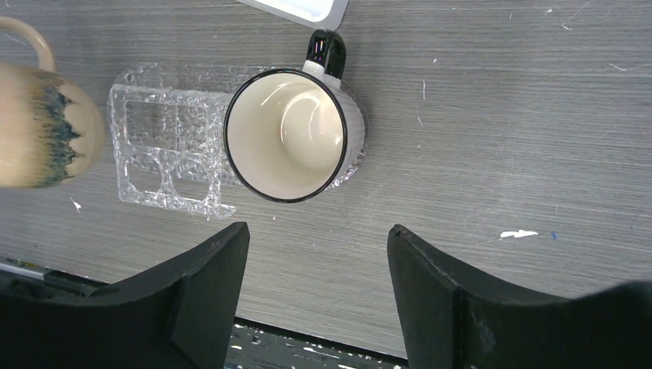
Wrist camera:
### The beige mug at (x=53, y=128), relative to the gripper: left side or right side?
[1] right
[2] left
[2] left

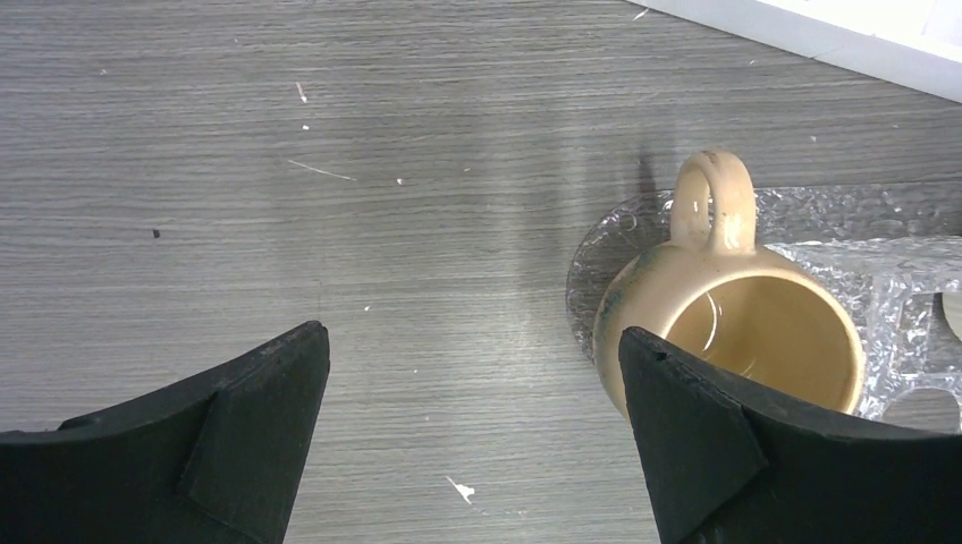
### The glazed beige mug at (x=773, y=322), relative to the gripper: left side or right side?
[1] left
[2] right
[2] right

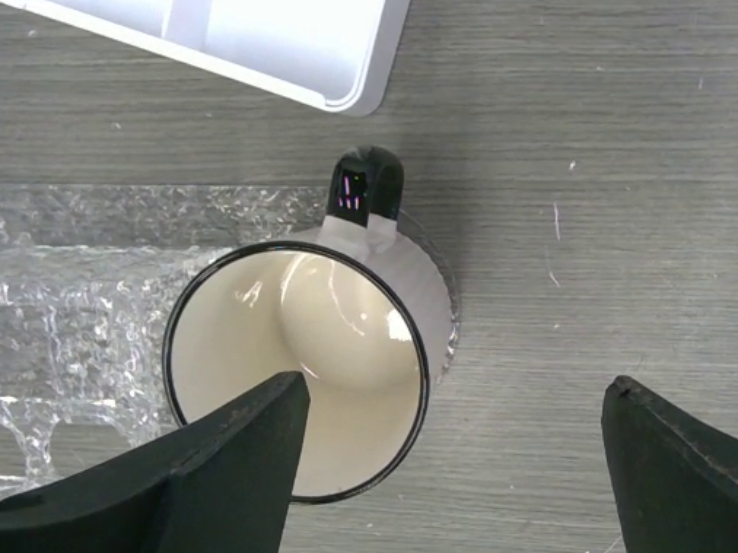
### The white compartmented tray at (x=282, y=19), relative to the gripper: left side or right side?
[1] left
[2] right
[1] left

